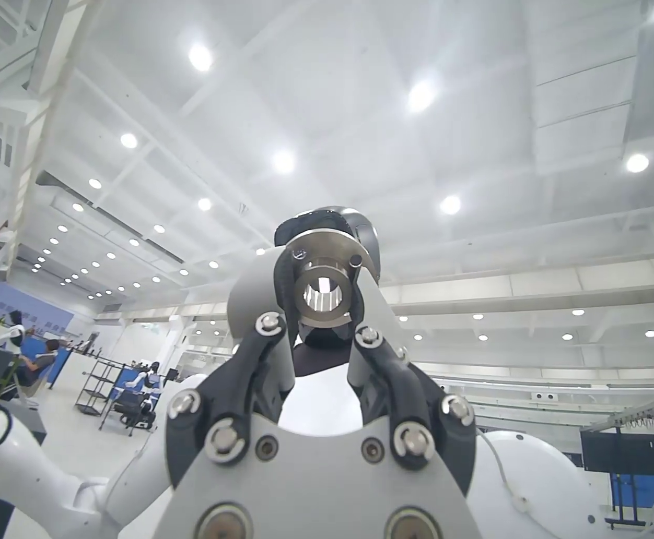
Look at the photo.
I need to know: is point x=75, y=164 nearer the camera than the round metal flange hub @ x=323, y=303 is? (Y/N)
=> N
